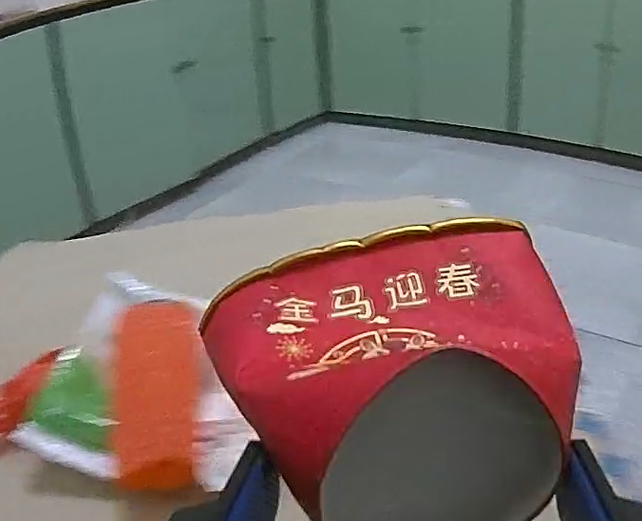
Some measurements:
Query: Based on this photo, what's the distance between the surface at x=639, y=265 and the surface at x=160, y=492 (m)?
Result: 1.502
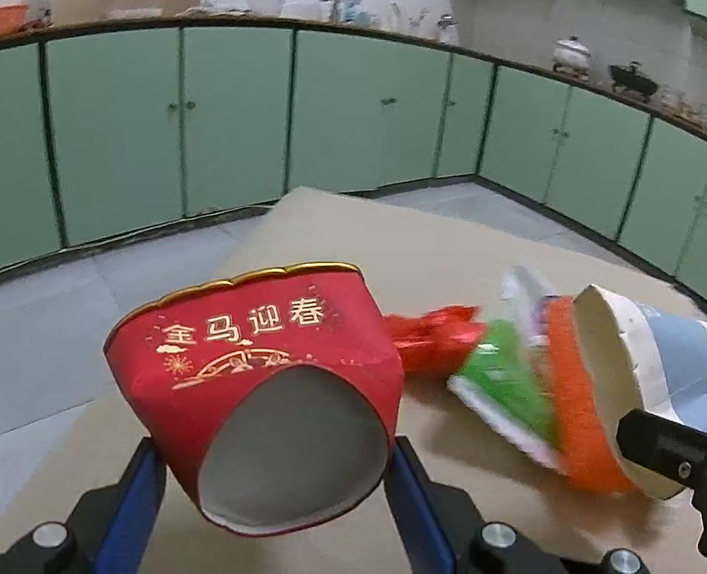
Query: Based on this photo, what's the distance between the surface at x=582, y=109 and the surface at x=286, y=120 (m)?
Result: 1.531
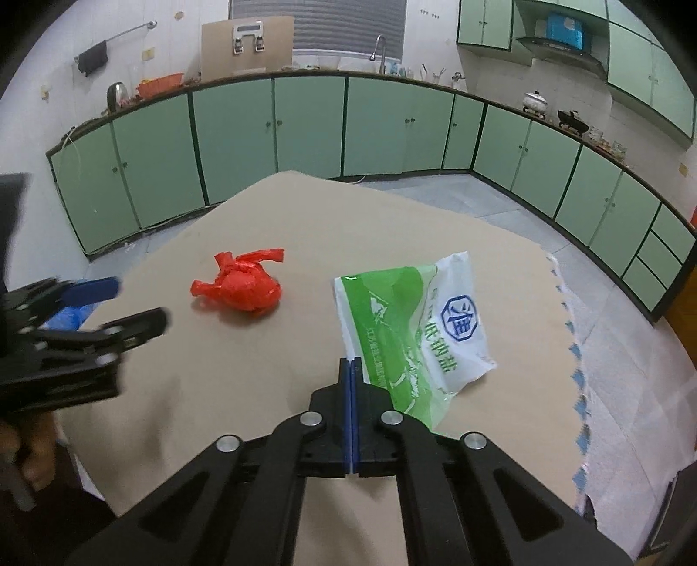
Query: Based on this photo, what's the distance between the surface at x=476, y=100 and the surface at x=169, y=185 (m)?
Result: 2.355
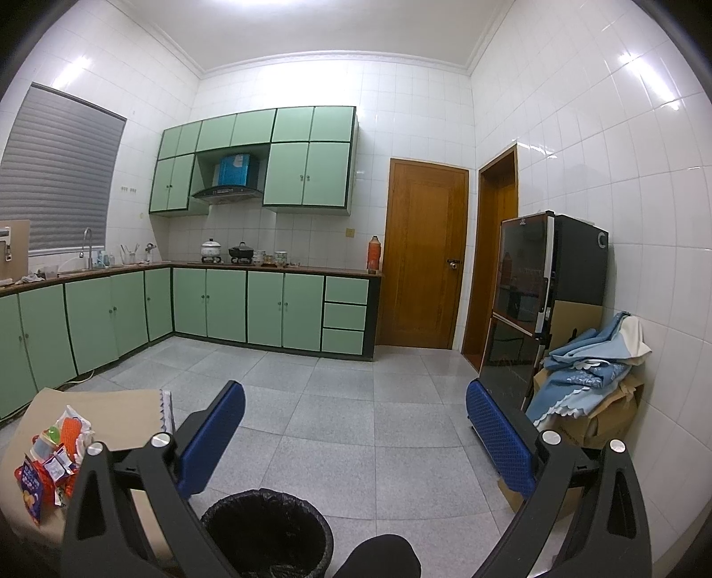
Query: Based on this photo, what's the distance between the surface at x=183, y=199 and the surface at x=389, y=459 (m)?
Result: 3.033
